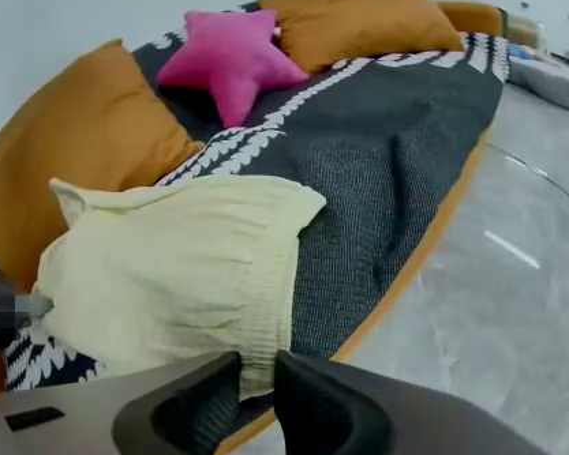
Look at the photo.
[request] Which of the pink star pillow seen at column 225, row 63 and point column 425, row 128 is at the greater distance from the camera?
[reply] the pink star pillow seen at column 225, row 63
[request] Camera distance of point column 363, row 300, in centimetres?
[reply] about 13.6 cm
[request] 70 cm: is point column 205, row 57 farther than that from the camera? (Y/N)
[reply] N
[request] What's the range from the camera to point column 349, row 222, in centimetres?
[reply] about 16.1 cm
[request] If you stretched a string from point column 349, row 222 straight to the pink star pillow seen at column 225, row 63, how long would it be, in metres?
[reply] about 0.461 m
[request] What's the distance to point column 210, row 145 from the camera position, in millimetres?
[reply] about 332 mm
